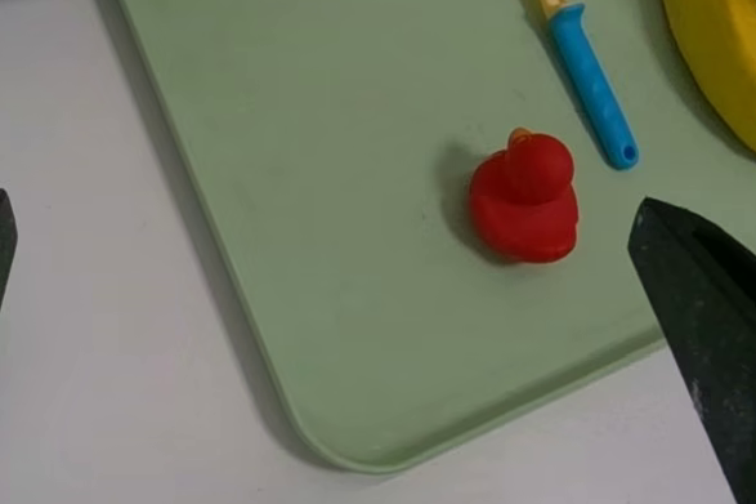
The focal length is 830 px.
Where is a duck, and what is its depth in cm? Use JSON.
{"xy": [523, 196], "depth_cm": 32.4}
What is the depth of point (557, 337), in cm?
34.1
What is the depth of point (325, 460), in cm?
30.5
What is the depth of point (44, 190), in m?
0.311
